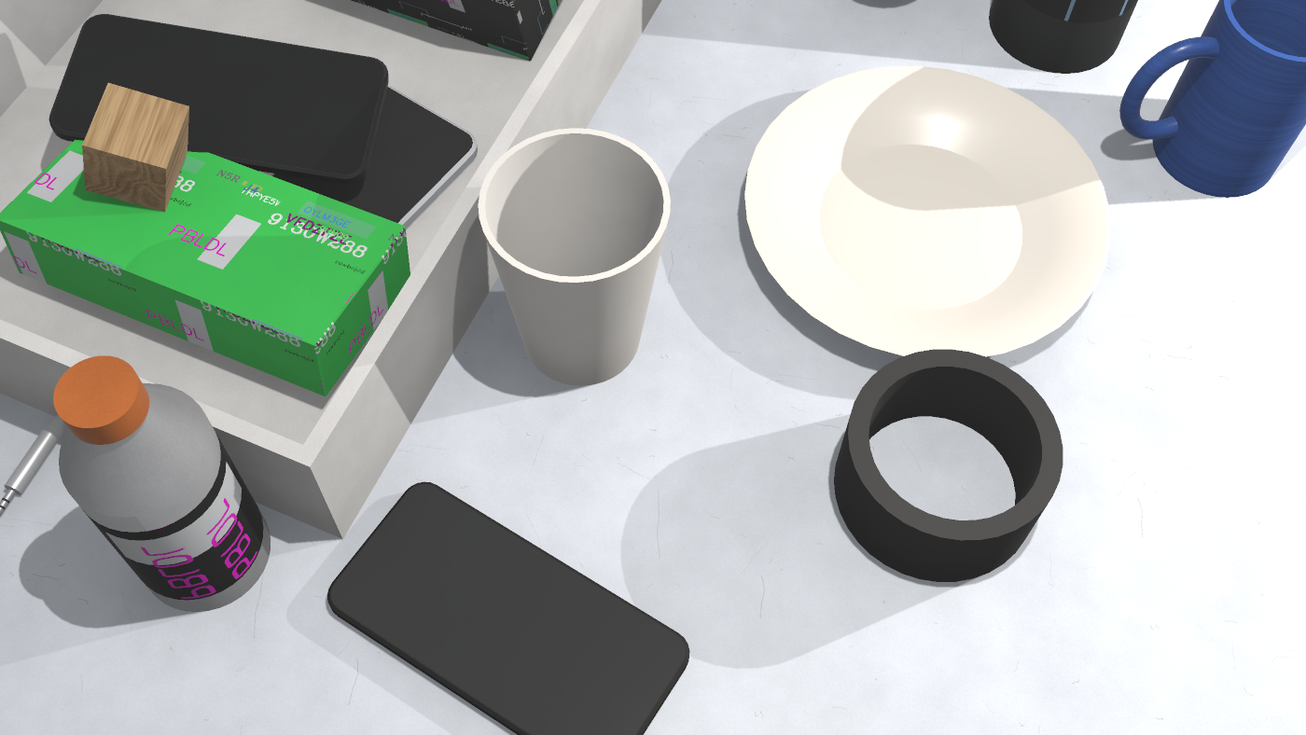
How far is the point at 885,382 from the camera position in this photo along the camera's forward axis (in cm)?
61.6

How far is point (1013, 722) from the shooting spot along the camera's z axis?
1.927 ft

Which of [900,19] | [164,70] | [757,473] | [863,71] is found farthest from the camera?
[900,19]

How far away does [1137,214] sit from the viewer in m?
0.72

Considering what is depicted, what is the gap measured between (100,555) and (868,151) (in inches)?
17.14

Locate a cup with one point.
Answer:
(576,231)

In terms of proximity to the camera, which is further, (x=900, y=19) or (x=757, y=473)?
(x=900, y=19)

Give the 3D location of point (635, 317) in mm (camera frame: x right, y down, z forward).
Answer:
(-8, -23, 626)

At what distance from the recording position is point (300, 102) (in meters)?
0.70

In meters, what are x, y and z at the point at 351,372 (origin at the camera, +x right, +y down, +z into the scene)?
(-0.129, 0.002, 0.583)

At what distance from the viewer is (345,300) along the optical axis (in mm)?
629

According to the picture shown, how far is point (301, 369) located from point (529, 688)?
0.596 feet

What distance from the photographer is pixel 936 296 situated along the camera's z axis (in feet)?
2.27

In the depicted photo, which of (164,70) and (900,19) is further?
(900,19)

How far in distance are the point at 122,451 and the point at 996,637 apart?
37.3 centimetres

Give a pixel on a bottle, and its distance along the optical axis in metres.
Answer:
[159, 485], 0.515 metres

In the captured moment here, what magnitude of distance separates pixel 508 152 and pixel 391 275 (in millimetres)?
102

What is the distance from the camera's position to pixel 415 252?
702 millimetres

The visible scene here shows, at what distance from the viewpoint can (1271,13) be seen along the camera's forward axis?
700 millimetres
